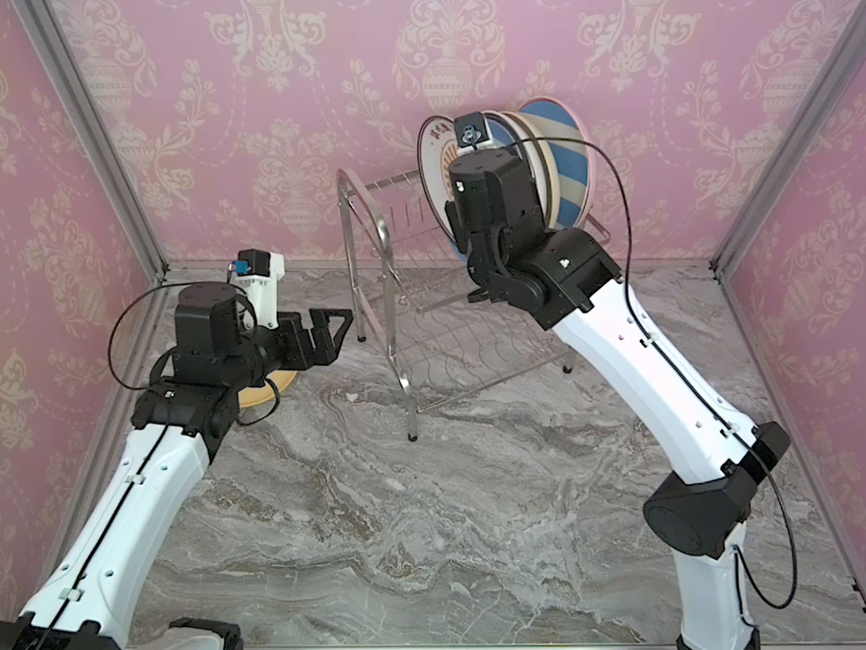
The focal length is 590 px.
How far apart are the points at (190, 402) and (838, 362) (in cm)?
97.7
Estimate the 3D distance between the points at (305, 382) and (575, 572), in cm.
53.5
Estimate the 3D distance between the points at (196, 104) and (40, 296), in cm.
39.8
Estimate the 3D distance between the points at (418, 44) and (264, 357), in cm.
56.2
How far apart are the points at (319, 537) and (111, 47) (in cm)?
82.0
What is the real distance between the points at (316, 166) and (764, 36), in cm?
75.4
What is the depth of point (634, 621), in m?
0.806
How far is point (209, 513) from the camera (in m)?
0.905
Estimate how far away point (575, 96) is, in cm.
98.1
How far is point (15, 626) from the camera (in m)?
0.400
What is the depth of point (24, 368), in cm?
85.8
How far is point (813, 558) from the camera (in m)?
0.857
